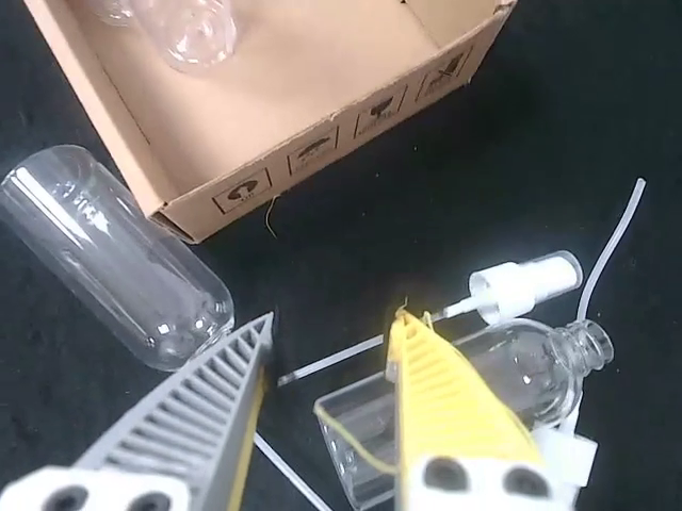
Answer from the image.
**Identify the one closer to the camera: point column 75, row 67 or point column 258, row 116.
A: point column 258, row 116
B: point column 75, row 67**
B

**Quick sanity check: point column 626, row 162 more than 10 cm out from the camera?
A: Yes
B: No**
A

**Check if point column 598, row 465 is closer to camera than point column 16, row 130.
A: No
B: Yes**
B

**How far away does point column 571, row 197 sit from the point where this was shot?
A: 106.6 cm
B: 10.3 cm
C: 49.0 cm
D: 22.5 cm**
D

**Is point column 185, row 178 nearer than 50 cm to the camera or not?
A: No
B: Yes**
B

